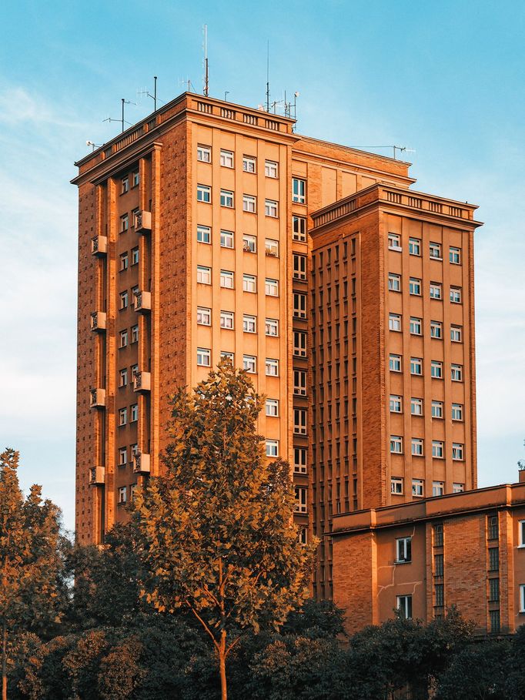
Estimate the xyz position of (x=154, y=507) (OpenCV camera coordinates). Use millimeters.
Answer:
(-3915, 5684, 48250)

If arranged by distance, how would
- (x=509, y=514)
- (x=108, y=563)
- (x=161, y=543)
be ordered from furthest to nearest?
1. (x=108, y=563)
2. (x=509, y=514)
3. (x=161, y=543)

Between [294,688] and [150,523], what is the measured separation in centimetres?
984

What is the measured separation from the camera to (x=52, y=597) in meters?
59.8

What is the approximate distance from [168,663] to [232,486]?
12.5m

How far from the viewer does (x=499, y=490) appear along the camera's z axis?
186 feet

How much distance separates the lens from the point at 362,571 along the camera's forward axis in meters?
65.2

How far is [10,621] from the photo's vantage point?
57844 millimetres

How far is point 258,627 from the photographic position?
46.4 metres

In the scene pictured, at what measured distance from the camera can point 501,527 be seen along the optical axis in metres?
56.6

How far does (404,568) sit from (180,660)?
40.5ft

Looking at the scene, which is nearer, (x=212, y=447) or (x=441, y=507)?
(x=212, y=447)

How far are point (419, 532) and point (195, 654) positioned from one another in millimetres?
12366

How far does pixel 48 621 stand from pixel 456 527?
2054 centimetres

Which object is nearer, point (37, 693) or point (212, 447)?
point (212, 447)

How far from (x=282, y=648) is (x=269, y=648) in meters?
0.52

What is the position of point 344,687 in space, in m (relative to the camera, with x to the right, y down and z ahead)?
(3.05, 12.53, 49.53)

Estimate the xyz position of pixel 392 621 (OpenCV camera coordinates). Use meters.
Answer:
(5.13, 10.65, 52.41)

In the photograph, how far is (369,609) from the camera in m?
64.8

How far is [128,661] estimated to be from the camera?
55.6 meters

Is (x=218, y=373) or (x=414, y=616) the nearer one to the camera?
(x=218, y=373)

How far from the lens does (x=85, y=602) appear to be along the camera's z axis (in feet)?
237

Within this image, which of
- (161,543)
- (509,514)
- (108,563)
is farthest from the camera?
(108,563)
